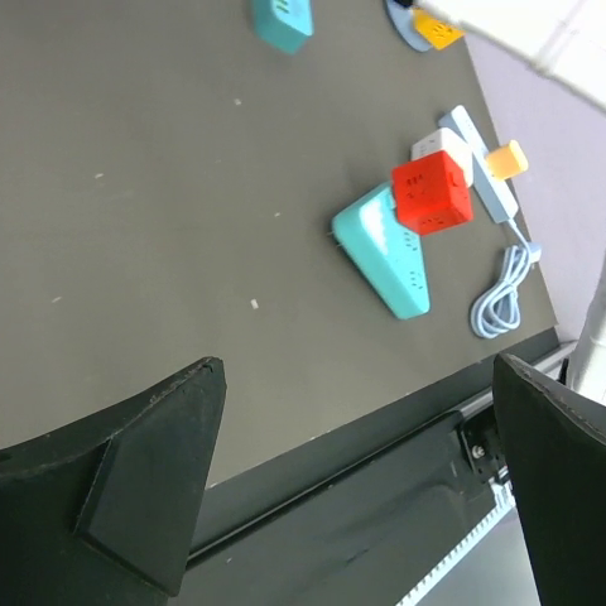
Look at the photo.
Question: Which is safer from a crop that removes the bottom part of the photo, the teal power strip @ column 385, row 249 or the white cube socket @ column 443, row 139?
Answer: the white cube socket

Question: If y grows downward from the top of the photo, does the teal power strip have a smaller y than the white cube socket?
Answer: no

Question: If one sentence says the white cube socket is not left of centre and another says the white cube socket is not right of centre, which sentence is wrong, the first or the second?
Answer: the second

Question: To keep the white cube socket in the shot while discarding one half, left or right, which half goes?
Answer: left

